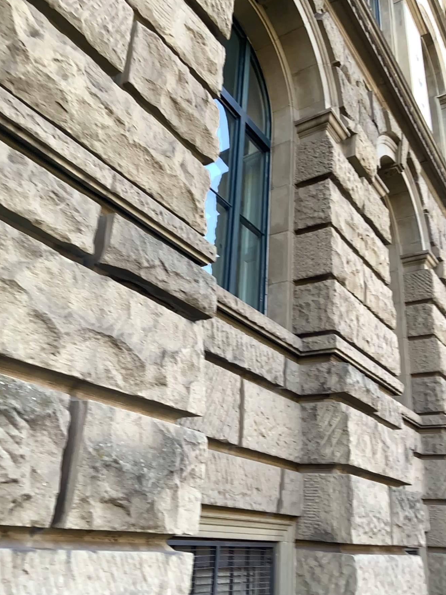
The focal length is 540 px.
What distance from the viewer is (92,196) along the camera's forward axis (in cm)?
232

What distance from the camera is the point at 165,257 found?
8.82 ft

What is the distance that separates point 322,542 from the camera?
12.1 feet

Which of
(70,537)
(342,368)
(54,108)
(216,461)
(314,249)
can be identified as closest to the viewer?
(70,537)

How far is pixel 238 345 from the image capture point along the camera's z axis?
374 cm

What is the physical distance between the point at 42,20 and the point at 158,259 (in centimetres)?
113

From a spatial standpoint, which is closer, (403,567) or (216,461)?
(216,461)

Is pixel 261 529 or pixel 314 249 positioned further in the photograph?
pixel 314 249

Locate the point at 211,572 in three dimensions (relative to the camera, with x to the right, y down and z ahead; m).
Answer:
(-0.07, 1.76, 3.49)

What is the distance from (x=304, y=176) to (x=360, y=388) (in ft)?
6.48

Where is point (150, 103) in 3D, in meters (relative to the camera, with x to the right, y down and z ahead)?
(-0.38, -1.03, 2.83)

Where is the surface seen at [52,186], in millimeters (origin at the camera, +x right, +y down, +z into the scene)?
(-666, -432, 2097)

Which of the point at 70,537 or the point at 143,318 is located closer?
the point at 70,537

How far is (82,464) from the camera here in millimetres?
1944

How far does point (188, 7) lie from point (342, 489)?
3384mm

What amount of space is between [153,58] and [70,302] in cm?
160

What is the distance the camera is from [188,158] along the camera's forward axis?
312 cm

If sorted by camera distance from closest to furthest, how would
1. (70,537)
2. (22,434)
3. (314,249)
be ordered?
(22,434), (70,537), (314,249)

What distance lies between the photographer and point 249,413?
3.71m

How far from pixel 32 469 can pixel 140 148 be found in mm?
1599

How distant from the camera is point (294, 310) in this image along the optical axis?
4443 mm

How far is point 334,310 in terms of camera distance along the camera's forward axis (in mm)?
4597

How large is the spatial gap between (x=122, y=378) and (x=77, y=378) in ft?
0.68
